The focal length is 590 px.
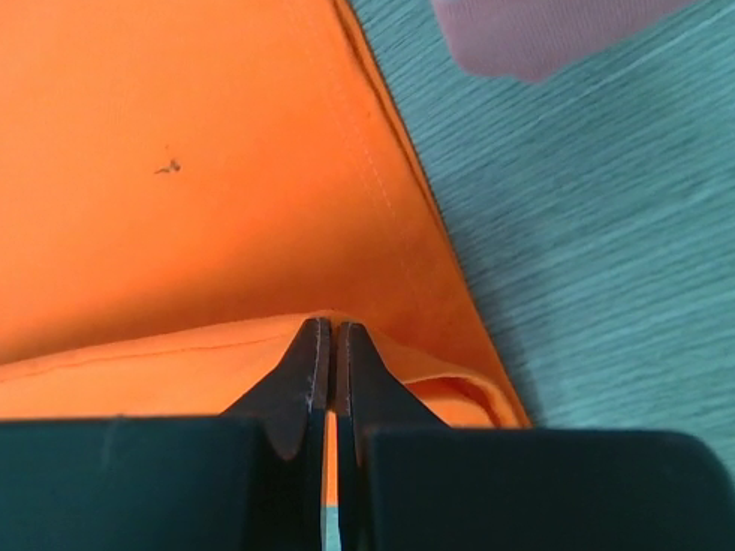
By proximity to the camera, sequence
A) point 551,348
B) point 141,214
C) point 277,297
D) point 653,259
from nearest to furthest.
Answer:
point 653,259
point 551,348
point 277,297
point 141,214

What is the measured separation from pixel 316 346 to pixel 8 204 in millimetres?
249

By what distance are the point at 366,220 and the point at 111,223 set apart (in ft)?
0.425

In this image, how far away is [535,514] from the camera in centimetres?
3.2

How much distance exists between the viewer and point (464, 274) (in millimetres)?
196

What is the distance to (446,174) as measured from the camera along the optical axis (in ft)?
0.618

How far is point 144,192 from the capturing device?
0.248 metres

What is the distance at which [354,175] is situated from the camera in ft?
0.662

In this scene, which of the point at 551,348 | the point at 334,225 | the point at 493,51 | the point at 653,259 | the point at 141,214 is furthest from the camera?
the point at 141,214

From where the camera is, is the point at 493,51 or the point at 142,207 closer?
the point at 493,51

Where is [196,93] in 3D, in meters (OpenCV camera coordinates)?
(-0.066, -0.070, 0.222)

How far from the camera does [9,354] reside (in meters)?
0.328

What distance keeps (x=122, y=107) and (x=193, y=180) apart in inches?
1.83

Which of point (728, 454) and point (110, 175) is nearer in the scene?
point (728, 454)

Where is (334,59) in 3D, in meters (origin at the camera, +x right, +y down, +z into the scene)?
(-0.011, -0.072, 0.193)

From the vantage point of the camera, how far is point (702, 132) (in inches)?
6.11

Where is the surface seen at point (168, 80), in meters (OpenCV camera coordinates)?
(-0.078, -0.077, 0.226)

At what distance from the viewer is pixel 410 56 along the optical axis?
0.600 ft

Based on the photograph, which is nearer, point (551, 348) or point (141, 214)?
point (551, 348)

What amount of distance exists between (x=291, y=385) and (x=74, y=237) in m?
0.223

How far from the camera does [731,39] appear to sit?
5.79 inches

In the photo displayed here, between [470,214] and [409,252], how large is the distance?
2.5 centimetres

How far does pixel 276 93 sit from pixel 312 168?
0.030 metres
